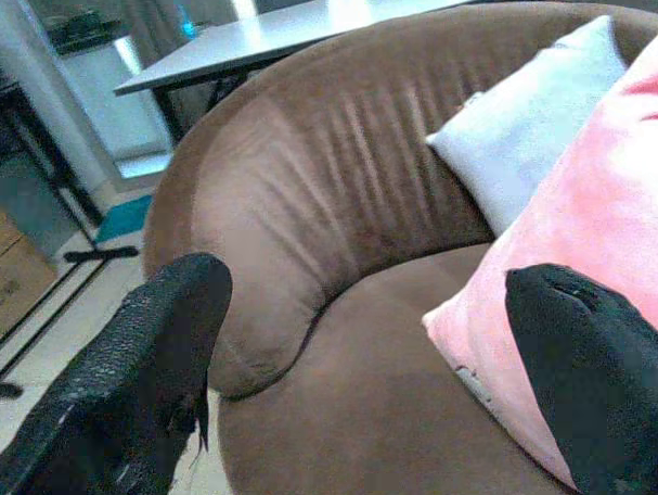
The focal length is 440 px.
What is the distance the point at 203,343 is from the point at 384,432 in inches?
18.66

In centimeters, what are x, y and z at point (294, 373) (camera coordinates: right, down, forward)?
(-4.9, 18.0, 63.0)

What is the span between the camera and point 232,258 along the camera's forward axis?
1.883ft

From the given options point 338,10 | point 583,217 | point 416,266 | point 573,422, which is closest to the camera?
point 573,422

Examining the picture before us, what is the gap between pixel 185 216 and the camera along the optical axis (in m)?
0.568

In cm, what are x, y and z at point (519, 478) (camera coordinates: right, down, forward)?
(19.1, 23.1, 43.8)

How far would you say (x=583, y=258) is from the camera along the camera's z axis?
28.6cm

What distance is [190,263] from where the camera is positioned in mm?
88

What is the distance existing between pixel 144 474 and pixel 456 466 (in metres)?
0.468

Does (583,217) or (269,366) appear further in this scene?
(269,366)

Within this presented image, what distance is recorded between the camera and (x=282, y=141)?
2.199 ft

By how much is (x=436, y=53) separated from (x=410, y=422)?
545mm

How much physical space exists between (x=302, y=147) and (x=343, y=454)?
0.433 metres

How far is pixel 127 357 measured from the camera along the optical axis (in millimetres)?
63

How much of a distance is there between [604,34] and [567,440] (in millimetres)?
669

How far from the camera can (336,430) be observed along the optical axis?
53.0 cm

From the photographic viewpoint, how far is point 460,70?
2.252 ft

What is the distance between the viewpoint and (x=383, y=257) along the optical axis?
2.496 ft

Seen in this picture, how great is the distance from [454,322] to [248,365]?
0.282m

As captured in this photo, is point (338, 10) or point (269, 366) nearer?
point (269, 366)

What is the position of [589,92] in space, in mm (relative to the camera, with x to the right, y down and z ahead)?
(318, -189, 532)

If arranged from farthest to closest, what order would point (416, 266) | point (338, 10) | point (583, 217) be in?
point (338, 10) > point (416, 266) > point (583, 217)

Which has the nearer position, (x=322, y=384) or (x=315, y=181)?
(x=322, y=384)
